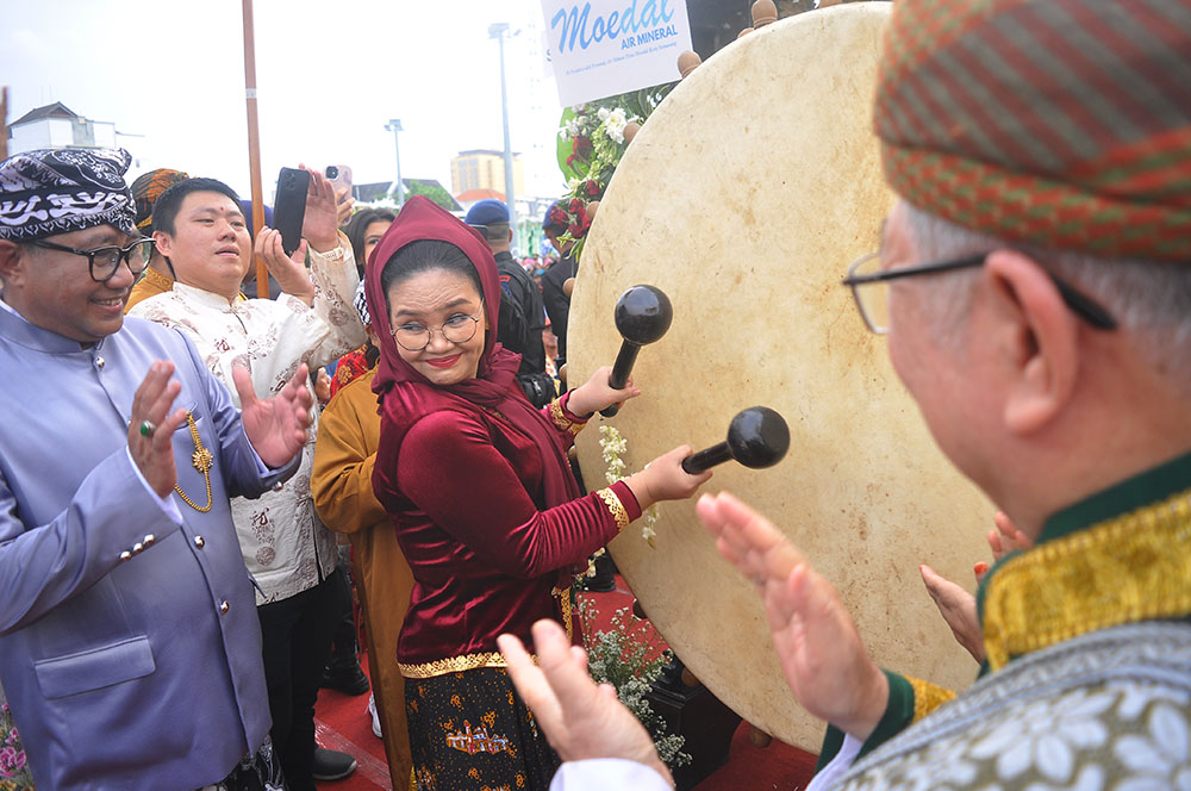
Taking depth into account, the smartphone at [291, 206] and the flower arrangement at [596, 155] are 54.9 cm apart.
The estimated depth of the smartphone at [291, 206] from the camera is 185.2 cm.
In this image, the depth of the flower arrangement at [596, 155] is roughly 182.3 cm.
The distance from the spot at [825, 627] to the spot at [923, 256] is 26.7 cm.
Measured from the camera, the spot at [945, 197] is 59.8 cm away.
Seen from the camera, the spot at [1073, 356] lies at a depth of 57.7 cm.
